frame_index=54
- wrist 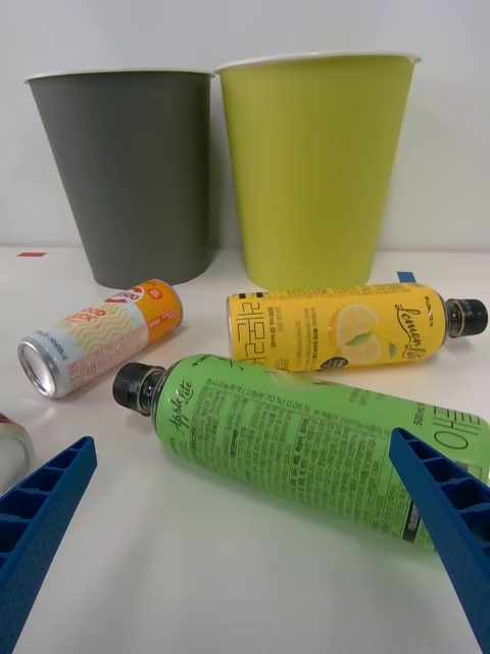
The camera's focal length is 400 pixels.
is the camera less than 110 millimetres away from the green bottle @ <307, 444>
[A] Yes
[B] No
[B] No

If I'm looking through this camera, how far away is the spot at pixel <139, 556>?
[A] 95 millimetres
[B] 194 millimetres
[B] 194 millimetres

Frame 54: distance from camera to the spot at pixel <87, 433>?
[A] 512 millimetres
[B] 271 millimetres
[B] 271 millimetres

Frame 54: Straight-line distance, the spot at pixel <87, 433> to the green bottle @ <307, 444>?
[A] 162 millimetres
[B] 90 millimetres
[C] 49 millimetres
[A] 162 millimetres

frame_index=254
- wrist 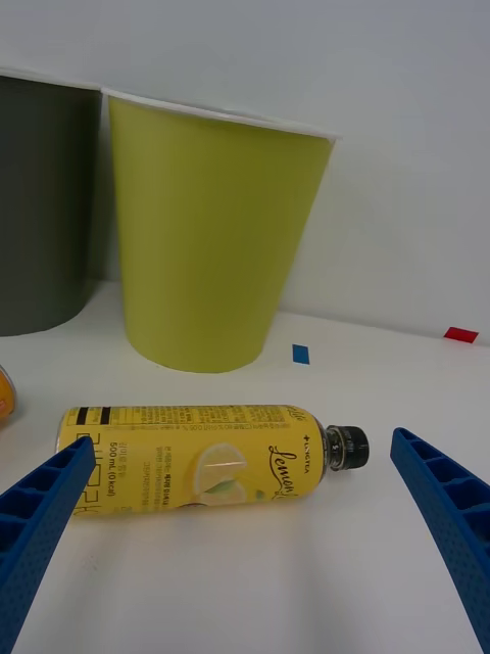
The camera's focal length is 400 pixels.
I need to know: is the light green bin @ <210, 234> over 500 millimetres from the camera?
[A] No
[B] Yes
[A] No

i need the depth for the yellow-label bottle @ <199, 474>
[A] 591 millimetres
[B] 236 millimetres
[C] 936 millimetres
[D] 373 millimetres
[B] 236 millimetres

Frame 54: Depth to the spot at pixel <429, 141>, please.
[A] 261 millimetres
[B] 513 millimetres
[B] 513 millimetres

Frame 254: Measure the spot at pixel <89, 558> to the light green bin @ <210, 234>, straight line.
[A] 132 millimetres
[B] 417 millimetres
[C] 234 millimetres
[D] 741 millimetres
[C] 234 millimetres

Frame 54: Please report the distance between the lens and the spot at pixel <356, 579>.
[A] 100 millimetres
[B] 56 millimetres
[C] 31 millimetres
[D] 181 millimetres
[D] 181 millimetres

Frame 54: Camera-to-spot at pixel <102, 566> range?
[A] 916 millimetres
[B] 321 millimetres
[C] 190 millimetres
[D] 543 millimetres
[C] 190 millimetres

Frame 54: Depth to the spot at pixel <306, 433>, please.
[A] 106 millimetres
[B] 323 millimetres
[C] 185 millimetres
[C] 185 millimetres

